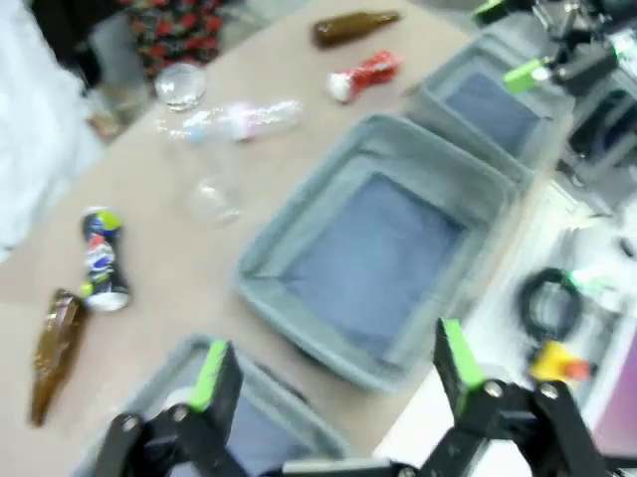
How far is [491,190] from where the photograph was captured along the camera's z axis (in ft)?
1.378

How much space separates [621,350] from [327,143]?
0.727m

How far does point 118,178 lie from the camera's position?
483 mm

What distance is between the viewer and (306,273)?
17.70 inches

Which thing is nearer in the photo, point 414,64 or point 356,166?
point 356,166

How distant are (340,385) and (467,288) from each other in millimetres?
189

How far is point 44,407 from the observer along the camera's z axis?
33.9 cm

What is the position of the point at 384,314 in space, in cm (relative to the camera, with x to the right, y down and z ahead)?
(8.3, 8.8, 44.1)

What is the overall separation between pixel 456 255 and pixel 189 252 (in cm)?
35.7

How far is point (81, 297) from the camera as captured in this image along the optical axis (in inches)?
16.42

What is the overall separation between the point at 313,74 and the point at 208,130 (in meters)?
0.206

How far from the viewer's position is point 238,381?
13.4 cm

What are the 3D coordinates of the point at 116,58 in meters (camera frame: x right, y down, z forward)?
(-0.950, -0.877, 1.355)

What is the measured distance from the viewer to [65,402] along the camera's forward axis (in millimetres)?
365

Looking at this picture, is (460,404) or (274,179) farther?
(274,179)

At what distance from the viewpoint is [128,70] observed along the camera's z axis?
139.8cm

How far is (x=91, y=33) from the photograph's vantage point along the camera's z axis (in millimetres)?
1071

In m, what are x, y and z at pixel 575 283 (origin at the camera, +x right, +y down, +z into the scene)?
(0.522, 0.081, 0.600)

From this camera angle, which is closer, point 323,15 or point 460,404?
point 460,404

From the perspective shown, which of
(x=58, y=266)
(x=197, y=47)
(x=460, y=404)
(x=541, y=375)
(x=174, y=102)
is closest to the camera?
(x=460, y=404)

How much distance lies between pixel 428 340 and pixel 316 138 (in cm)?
33.3

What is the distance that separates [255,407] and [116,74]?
166.6 centimetres

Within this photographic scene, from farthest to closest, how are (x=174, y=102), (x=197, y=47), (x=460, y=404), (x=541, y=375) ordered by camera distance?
(x=197, y=47), (x=541, y=375), (x=174, y=102), (x=460, y=404)
